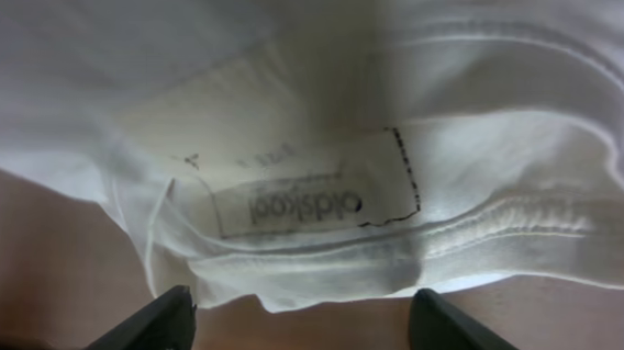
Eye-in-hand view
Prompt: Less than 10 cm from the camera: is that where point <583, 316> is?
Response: no

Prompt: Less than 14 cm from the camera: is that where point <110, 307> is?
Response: no

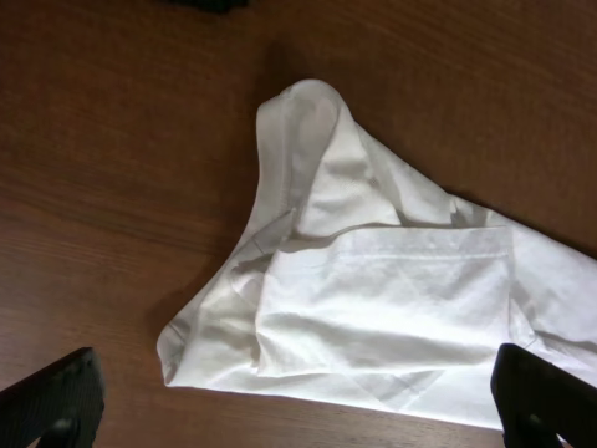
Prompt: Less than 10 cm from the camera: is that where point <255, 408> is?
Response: no

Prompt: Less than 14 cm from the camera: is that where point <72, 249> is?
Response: no

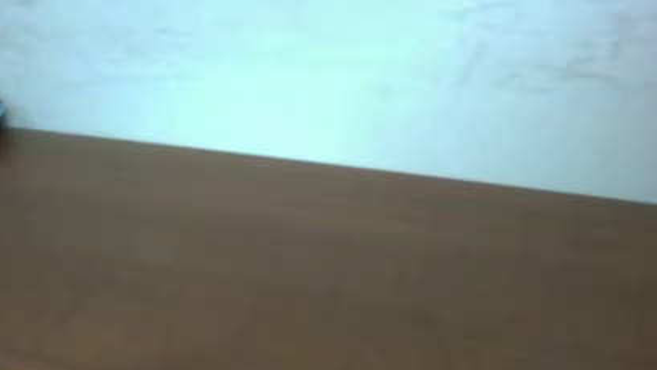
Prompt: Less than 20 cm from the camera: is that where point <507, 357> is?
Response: no

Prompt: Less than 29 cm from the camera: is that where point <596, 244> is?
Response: no

